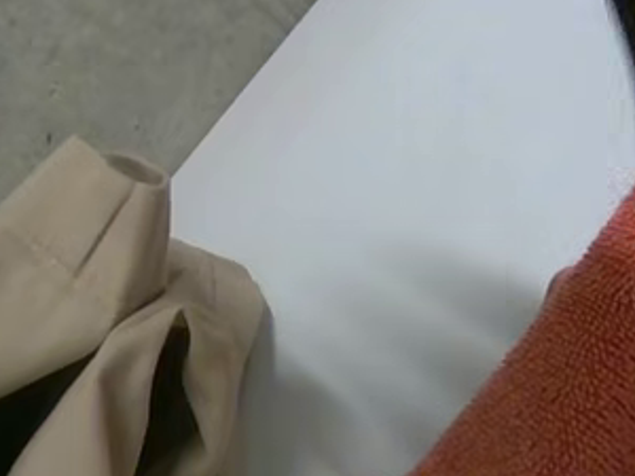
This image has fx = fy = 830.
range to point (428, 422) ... 292 millimeters
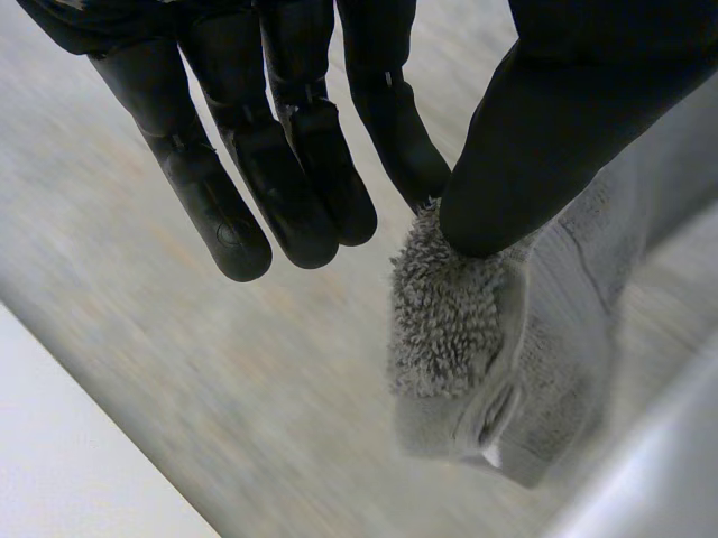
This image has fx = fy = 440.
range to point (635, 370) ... 533 millimeters
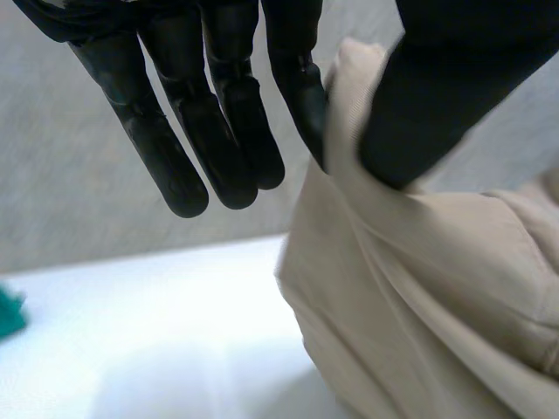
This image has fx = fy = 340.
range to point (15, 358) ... 353 millimeters
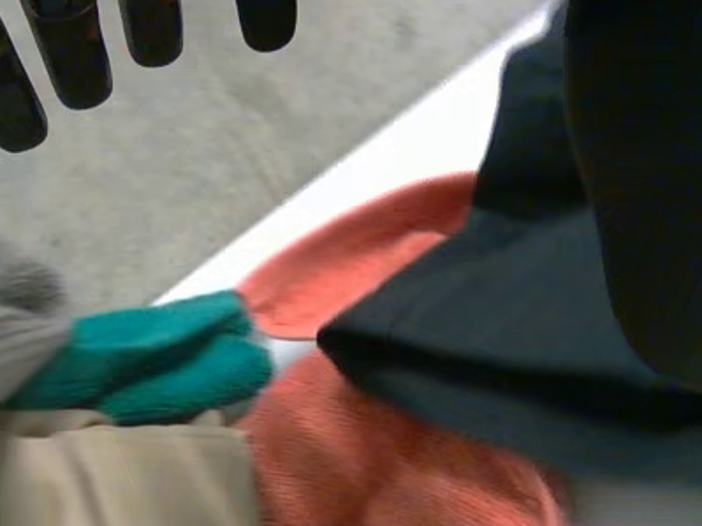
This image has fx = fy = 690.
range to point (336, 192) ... 637 millimeters
